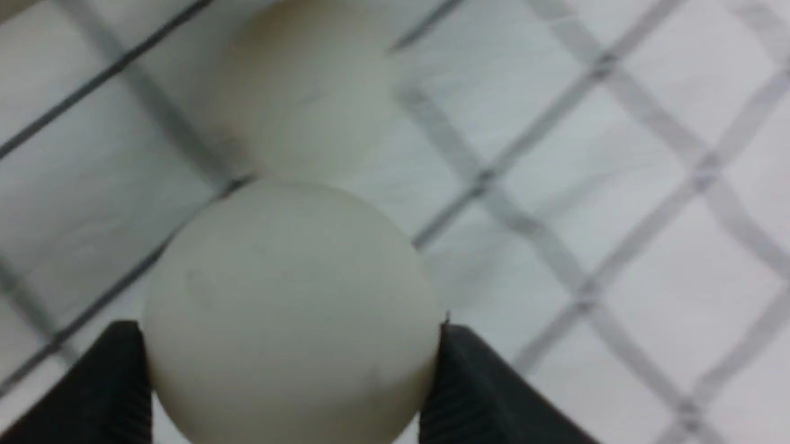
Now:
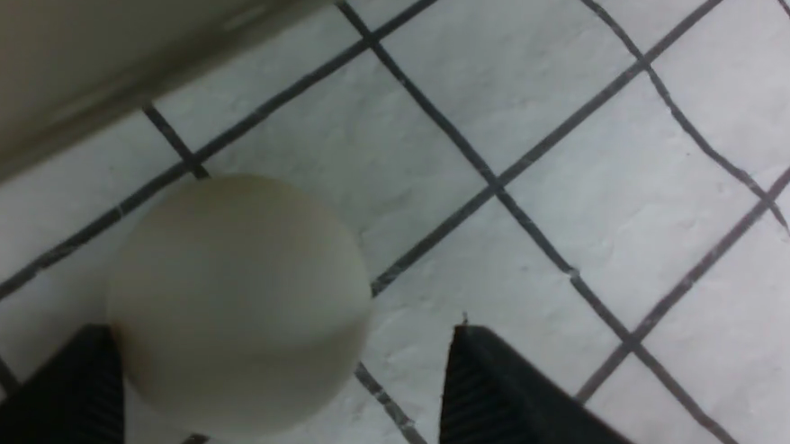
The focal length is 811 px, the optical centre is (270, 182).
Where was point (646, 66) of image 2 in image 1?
out of view
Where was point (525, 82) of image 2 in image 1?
out of view
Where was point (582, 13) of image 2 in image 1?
out of view
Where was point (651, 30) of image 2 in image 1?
out of view
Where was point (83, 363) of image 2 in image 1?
on the gripper
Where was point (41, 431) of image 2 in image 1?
on the gripper
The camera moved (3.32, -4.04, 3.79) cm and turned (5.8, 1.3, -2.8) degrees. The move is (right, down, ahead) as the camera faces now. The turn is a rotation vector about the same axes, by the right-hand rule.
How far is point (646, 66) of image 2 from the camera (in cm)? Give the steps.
Match in image 1: out of view, so can't triangulate
Depth ≈ 18.5 cm
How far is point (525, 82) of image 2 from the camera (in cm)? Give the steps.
Match in image 1: out of view, so can't triangulate
Depth ≈ 17.6 cm
